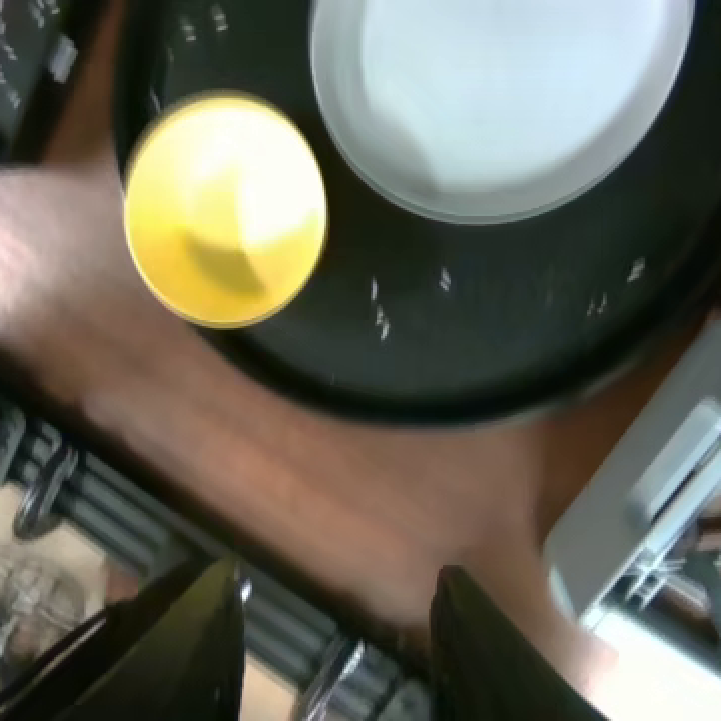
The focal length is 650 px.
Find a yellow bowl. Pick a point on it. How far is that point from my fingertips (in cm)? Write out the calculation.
Where the fingertips would meet: at (323, 597), depth ≈ 9.5 cm
Yellow bowl: at (225, 193), depth ≈ 39.6 cm
Ahead = object depth - fingertip depth = 39.6 - 9.5 = 30.1 cm
Right of the fingertips ≈ -6.0 cm
Down from the fingertips ≈ -13.6 cm
Straight-line distance = √(ahead² + right² + down²) = √(30.1² + (-6.0)² + (-13.6)²) = 33.6 cm
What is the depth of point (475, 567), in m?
0.394
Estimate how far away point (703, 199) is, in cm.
32.6
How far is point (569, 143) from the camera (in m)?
0.339
